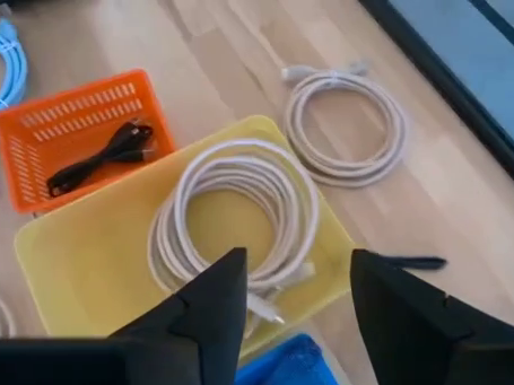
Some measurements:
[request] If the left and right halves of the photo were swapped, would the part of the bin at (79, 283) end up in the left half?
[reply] No
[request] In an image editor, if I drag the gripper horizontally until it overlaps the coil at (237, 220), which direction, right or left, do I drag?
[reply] Left
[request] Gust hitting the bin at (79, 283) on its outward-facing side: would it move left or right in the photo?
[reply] Right
